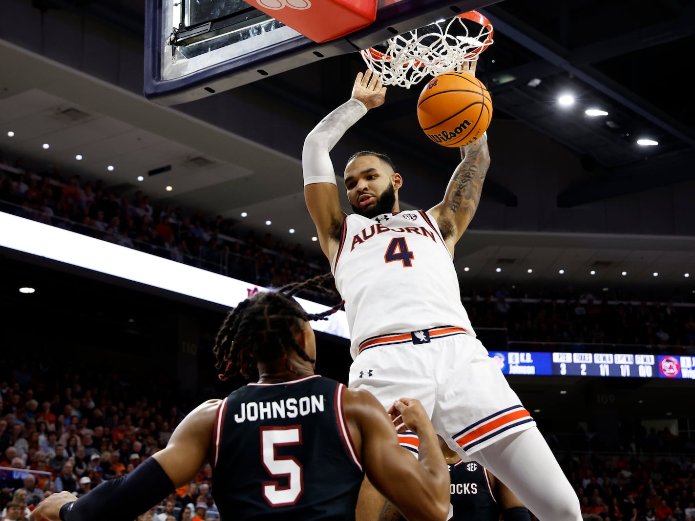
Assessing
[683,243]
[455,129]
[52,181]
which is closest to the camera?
[455,129]

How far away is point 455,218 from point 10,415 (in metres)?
10.00

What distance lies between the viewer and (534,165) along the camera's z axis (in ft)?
79.6

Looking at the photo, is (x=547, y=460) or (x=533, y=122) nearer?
(x=547, y=460)

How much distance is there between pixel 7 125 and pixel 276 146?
5.43 m

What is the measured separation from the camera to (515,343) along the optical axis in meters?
23.1

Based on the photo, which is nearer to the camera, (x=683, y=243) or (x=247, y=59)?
(x=247, y=59)

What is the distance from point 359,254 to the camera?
398cm

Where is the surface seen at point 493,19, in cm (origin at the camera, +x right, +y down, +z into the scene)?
(254, -419, 1557)

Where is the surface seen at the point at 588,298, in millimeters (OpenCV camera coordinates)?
(7085, 1121, 26271)

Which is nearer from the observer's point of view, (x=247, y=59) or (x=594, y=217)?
(x=247, y=59)

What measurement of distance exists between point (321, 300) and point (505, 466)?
55.5ft

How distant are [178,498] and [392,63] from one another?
8359 mm

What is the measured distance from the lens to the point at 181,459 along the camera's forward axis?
2502mm

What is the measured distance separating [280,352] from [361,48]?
1.65 meters

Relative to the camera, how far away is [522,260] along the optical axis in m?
26.3

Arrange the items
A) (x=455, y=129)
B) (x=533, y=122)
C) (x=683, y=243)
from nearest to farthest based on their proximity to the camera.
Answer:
1. (x=455, y=129)
2. (x=533, y=122)
3. (x=683, y=243)

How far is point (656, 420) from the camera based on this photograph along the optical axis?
1318 inches

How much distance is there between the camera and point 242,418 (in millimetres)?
2549

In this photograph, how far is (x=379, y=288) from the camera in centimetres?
381

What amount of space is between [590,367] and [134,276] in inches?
482

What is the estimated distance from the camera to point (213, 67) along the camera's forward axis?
409 cm

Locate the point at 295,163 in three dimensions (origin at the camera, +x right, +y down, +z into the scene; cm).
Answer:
(-114, -213, 1978)
